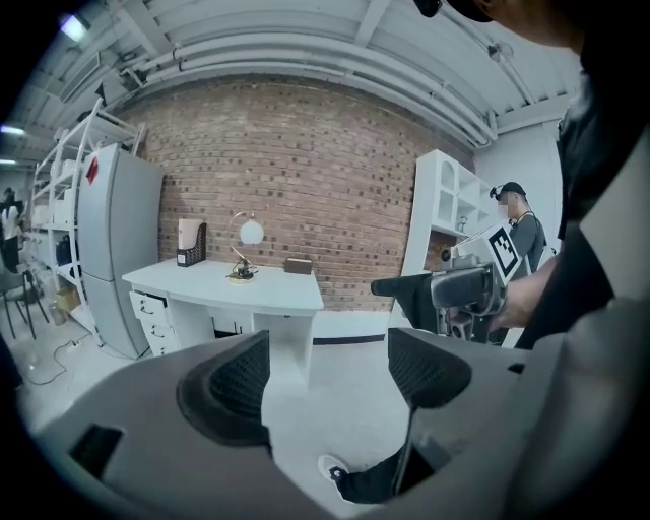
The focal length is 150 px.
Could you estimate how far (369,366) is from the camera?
45.91 inches

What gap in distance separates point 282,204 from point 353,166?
67.0 centimetres

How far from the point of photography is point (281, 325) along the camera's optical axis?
47.64 inches

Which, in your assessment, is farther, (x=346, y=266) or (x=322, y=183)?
(x=346, y=266)

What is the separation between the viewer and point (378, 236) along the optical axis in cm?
132.7

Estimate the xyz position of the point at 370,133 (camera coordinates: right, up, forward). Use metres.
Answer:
(0.383, 1.113, 1.119)

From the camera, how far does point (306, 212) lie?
1174 mm

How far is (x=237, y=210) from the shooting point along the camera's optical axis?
1.07 metres

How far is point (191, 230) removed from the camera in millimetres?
878

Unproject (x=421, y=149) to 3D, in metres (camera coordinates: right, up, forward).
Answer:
(0.971, 1.113, 1.229)

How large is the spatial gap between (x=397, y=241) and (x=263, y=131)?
4.956 ft

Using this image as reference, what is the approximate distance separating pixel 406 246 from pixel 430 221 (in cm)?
38.0

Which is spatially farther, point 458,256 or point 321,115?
point 321,115

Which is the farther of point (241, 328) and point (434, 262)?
point (434, 262)

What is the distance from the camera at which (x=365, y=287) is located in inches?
55.43

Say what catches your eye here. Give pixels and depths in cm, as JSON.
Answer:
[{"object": "lamp", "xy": [252, 234], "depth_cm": 76.1}]

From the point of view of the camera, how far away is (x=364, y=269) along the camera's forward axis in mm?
1367

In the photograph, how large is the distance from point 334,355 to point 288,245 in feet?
3.50
